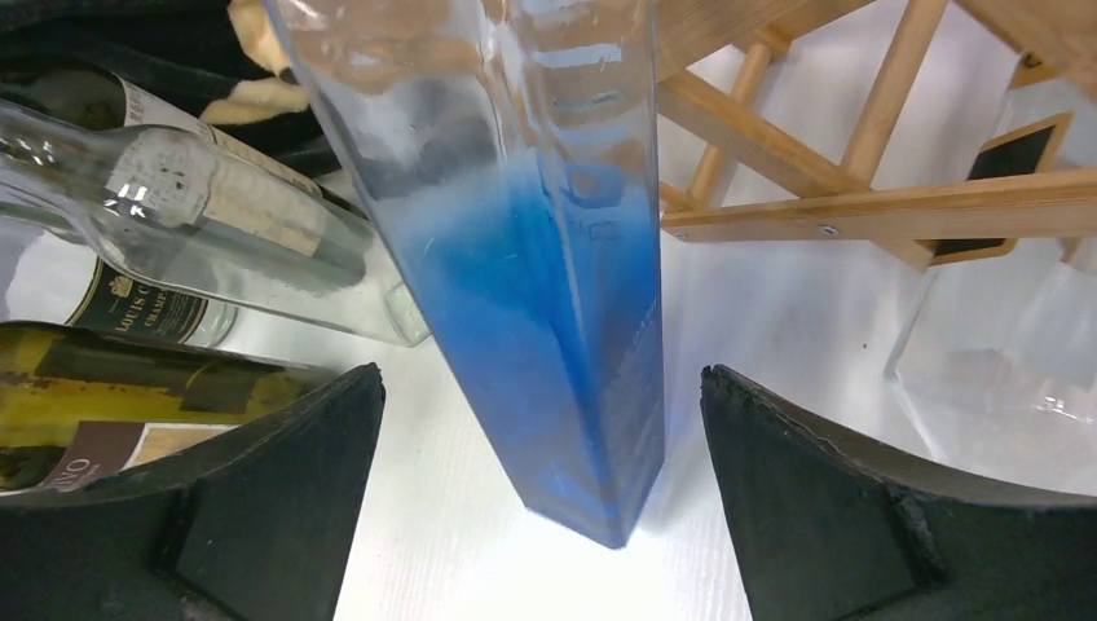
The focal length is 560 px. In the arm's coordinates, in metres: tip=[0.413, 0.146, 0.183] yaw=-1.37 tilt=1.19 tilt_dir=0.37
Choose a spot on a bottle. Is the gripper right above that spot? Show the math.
Bottle: at (111, 397)
Spot straight below the gripper: (671, 420)
Error right in the picture ≈ -0.216 m
Error up in the picture ≈ 0.005 m
Picture right, in the arm's axes = (cos(yaw), sin(yaw)) = (cos(-1.37), sin(-1.37)) = (0.199, -0.980)
Picture up, in the arm's axes = (-sin(yaw), cos(yaw)) = (0.980, 0.199)
Move = error right × picture right + error up × picture up = -0.216 × (0.199, -0.980) + 0.005 × (0.980, 0.199) = (-0.038, 0.213) m
New position = tip + move = (0.413, 0.146) + (-0.038, 0.213) = (0.375, 0.359) m
Distance to move = √((-0.038)² + 0.213²) = 0.216 m
Lined up (within 0.02 m)? 0.216 ≥ 0.02, so no
